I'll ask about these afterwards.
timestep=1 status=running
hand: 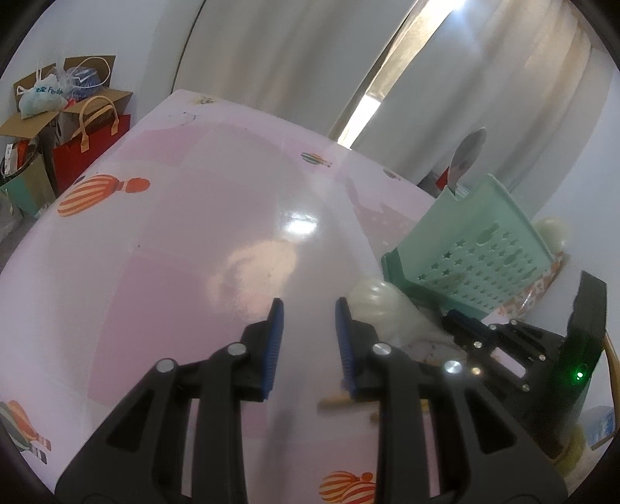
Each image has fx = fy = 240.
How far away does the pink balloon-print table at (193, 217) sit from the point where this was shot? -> The pink balloon-print table at (193, 217) sits about 6.6 inches away.
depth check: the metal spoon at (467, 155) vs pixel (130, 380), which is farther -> Probably the metal spoon at (467, 155).
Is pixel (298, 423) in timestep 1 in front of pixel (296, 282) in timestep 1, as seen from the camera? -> yes
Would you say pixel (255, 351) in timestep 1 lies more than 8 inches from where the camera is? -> no
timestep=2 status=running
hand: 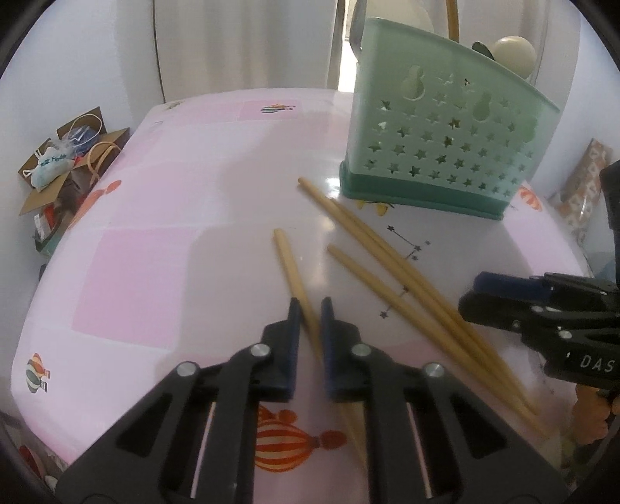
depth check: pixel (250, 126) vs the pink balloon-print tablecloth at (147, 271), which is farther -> It would be pixel (250, 126).
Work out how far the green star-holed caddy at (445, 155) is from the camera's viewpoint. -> Maybe 6.0 inches.
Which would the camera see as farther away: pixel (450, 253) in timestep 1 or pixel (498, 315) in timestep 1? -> Pixel (498, 315) in timestep 1 is deeper.
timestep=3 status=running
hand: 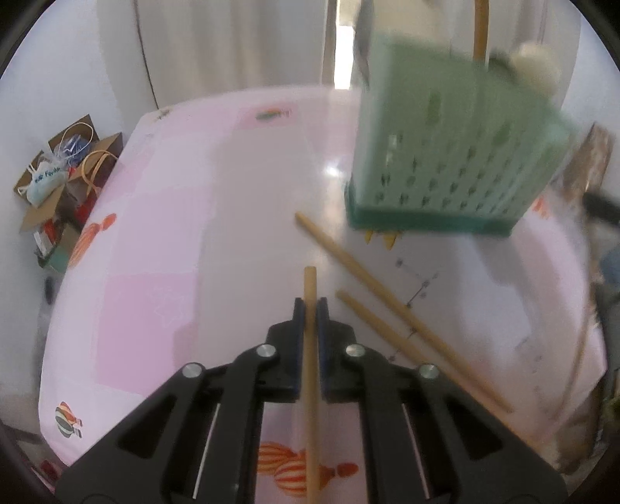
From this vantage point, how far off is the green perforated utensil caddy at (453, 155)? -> Approximately 5.0 inches.
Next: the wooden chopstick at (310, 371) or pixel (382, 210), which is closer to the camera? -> The wooden chopstick at (310, 371).
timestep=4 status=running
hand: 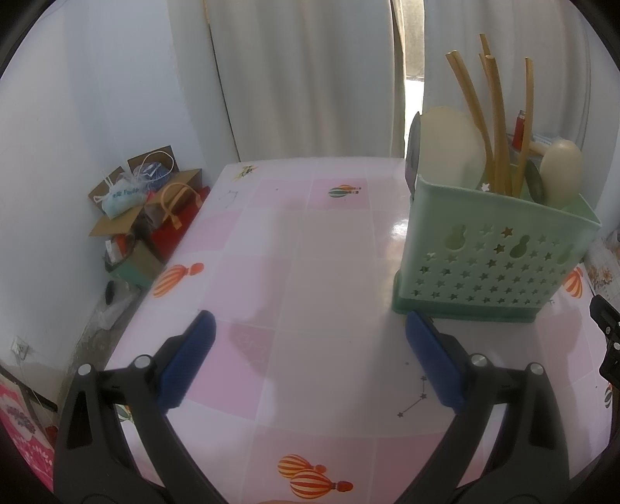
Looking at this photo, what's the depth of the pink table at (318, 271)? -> Roughly 10.7 inches.
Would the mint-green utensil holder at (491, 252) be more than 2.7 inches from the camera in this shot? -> yes
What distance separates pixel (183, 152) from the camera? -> Pixel (183, 152) sits about 35.5 inches away.
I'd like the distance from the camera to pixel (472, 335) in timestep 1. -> Depth: 6.1 inches.
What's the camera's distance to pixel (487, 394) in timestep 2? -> Close to 3.7 inches.
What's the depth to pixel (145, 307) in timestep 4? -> Estimated at 10.2 inches.
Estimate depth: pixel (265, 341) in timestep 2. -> 3.5 inches, roughly.
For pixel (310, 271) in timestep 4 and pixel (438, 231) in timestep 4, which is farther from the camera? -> Pixel (310, 271) in timestep 4, by depth.
